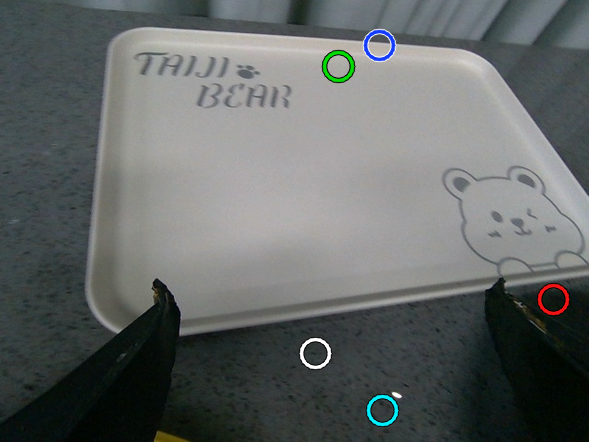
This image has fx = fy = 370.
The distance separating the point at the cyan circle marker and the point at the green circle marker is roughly 31.1 centimetres.
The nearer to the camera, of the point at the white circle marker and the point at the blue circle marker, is the point at the white circle marker.
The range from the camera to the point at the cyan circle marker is 19.6 centimetres.
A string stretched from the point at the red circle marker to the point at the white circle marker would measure 18.6 centimetres.
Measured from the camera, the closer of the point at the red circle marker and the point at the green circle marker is the point at the red circle marker.
